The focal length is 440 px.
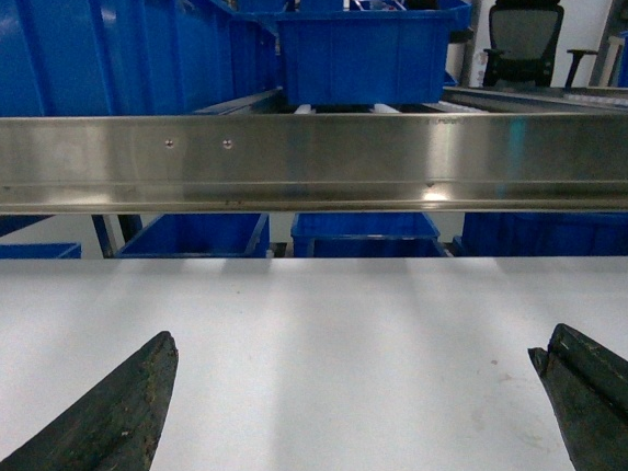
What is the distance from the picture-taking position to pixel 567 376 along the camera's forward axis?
9.8 centimetres

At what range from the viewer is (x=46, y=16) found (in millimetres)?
417

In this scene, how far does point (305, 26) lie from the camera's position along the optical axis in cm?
88.0

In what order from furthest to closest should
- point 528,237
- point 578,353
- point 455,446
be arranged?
point 528,237 → point 455,446 → point 578,353

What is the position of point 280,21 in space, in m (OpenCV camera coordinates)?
(-0.065, -0.415, 0.872)

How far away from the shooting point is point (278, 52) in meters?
0.969

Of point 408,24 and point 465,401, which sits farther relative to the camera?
point 408,24

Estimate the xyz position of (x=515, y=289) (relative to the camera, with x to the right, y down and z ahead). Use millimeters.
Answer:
(224, 61, 487)

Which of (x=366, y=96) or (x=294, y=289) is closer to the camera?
(x=294, y=289)

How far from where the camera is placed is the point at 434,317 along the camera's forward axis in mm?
447

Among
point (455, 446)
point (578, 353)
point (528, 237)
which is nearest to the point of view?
point (578, 353)

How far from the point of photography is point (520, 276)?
0.510 m

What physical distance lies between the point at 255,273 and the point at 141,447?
440 mm

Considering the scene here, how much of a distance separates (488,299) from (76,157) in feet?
1.456

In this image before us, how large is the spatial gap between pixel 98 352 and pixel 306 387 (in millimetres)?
198

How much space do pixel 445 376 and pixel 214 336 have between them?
8.45 inches

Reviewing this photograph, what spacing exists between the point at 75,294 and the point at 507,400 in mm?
449

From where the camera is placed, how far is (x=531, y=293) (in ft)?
1.577

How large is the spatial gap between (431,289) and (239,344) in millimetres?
217

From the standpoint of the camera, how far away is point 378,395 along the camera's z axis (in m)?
0.357

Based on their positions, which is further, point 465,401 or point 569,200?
point 569,200

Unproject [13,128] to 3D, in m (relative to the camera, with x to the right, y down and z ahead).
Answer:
(-0.283, -0.101, 0.429)

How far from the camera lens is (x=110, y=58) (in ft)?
1.441
